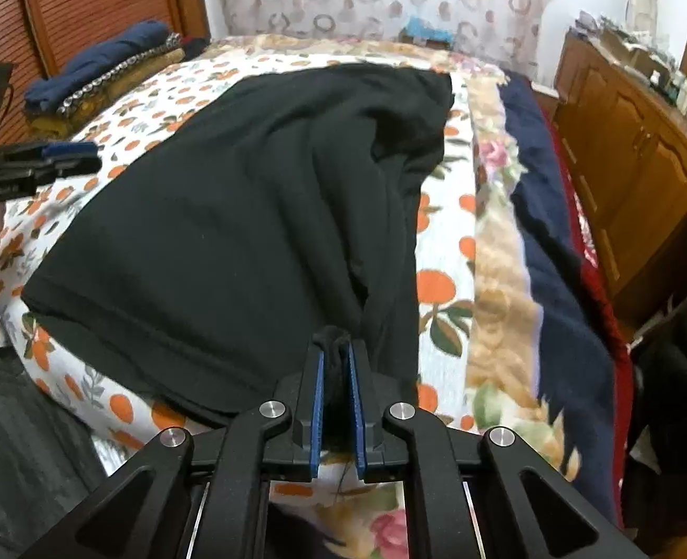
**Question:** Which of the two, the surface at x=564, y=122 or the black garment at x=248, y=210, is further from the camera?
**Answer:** surface at x=564, y=122

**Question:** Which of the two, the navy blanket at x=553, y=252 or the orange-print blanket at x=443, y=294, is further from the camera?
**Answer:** navy blanket

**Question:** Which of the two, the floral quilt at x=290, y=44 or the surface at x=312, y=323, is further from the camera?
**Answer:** floral quilt at x=290, y=44

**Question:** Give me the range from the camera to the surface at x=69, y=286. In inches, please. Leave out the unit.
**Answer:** 5.7

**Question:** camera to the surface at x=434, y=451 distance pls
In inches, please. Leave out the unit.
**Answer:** 2.5

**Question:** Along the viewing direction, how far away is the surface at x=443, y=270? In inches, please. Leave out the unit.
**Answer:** 7.3

